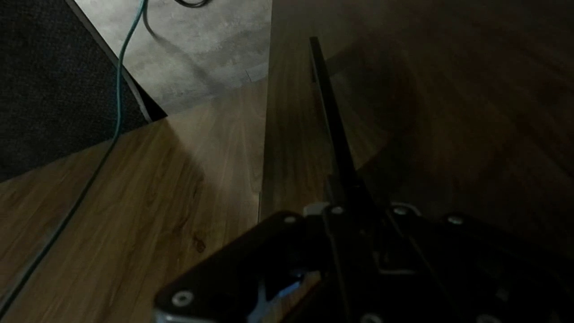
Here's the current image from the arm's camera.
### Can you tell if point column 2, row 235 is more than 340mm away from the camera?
yep

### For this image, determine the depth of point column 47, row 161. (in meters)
approximately 1.062m

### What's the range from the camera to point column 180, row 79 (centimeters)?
approximately 89.6cm

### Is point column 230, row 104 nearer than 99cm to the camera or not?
yep

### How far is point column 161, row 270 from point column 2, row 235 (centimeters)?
approximately 53.9cm

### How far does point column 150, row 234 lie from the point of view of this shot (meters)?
approximately 0.537m

